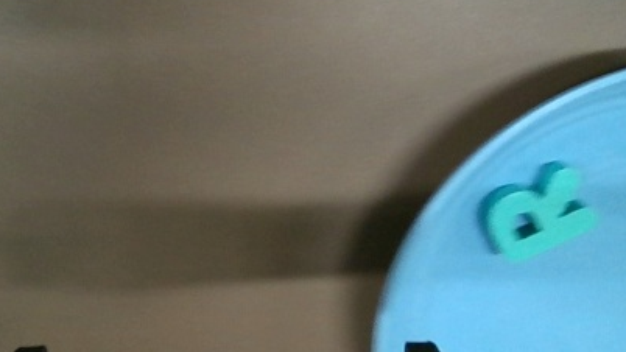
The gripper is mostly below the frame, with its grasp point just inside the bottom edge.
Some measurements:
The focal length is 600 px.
Q: Would moving the gripper 10cm in its pointing direction leave it still before the blue plate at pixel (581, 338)?
A: No.
Q: How far left/right must the TCP travel to sit in line with the blue plate?
A: Close to 13.0cm to the right.
